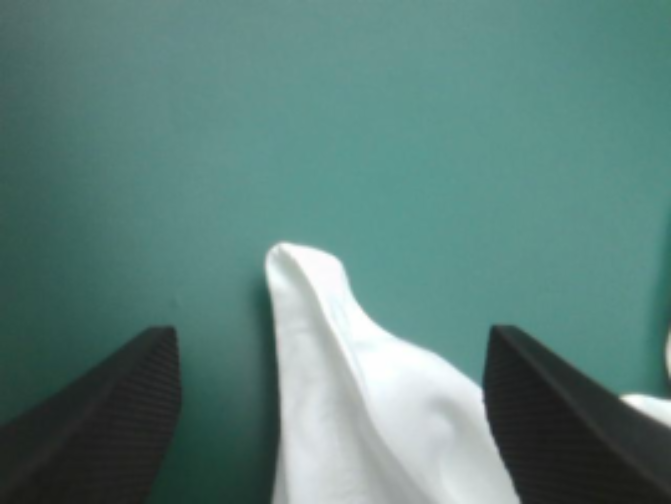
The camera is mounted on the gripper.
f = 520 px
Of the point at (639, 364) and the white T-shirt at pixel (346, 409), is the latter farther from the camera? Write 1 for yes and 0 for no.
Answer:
0
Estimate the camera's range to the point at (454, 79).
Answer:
21.2 cm
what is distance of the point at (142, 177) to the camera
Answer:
17.1 cm
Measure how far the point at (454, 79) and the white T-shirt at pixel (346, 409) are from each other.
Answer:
13.6 cm
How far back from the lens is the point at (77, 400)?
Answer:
8.4 cm
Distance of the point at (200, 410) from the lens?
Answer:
15.4 cm
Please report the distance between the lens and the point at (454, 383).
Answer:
16.6 cm
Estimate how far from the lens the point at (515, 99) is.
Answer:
21.6 cm
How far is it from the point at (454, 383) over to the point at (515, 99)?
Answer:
12.0 cm
